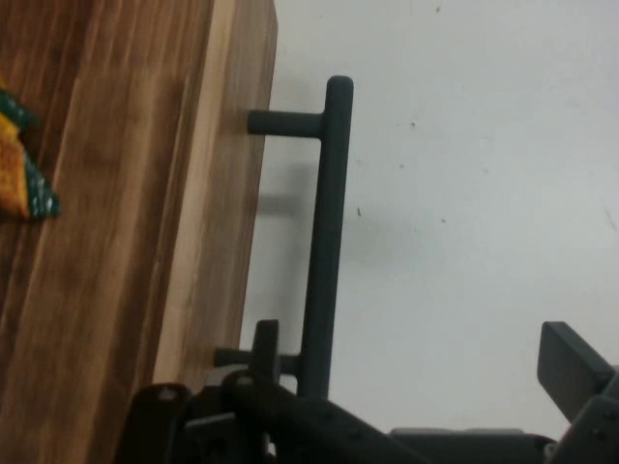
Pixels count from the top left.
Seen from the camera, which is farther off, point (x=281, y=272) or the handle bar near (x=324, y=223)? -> point (x=281, y=272)
